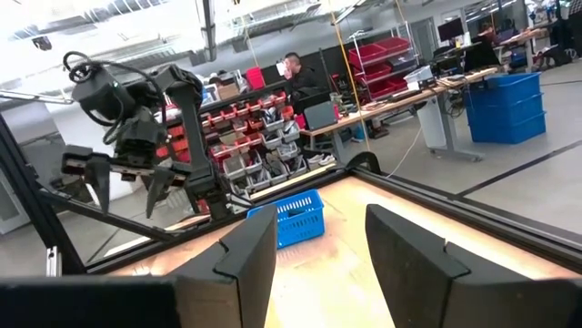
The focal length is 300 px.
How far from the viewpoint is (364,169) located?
2.564 ft

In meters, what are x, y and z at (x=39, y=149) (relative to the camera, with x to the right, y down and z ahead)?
(-3.942, -0.251, 4.539)

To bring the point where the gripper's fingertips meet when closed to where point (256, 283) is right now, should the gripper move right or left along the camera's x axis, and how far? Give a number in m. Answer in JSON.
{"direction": "left", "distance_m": 0.019}

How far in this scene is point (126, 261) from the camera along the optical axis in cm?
70.5

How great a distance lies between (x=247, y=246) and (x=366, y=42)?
534.3 centimetres

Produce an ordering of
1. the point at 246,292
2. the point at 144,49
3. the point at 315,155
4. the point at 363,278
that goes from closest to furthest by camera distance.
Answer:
the point at 246,292 < the point at 363,278 < the point at 315,155 < the point at 144,49

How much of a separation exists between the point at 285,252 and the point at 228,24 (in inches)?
191.86

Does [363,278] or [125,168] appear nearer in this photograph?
[363,278]

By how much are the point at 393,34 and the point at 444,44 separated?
2.853ft

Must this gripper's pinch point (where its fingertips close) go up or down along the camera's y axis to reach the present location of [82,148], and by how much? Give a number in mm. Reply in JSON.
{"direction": "up", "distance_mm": 43}

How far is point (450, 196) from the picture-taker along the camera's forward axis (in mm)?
2297

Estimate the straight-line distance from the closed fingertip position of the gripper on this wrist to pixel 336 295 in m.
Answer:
0.31

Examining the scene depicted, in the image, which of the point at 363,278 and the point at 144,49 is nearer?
the point at 363,278

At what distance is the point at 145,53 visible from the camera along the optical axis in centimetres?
446.1

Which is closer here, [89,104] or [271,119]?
[89,104]

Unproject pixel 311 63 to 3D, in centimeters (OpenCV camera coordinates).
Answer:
(31.7, -165.6, 474.5)

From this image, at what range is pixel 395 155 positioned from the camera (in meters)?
3.67

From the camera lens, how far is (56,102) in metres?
4.51

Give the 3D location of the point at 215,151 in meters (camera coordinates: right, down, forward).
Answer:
(-0.616, -0.115, 2.388)

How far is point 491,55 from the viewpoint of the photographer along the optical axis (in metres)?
4.65

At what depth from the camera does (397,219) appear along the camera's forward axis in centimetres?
8.9

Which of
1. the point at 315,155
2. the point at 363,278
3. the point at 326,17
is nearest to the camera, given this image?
the point at 363,278

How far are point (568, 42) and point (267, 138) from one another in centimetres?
537.5

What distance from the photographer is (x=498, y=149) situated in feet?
9.31

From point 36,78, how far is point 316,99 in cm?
422.2

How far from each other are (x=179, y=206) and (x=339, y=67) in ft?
10.97

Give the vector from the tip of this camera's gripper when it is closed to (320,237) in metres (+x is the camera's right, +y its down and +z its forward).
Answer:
(0.042, 0.113, 0.432)
